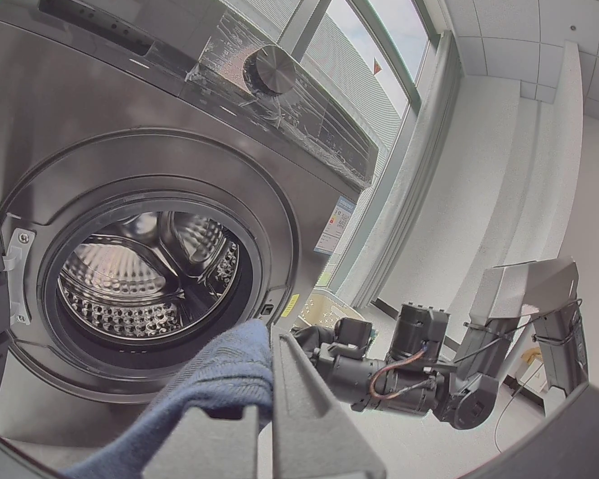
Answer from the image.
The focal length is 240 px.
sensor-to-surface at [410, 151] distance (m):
1.72
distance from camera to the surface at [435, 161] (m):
1.96
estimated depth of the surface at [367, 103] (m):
1.44
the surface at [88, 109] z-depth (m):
0.13
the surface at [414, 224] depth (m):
2.15
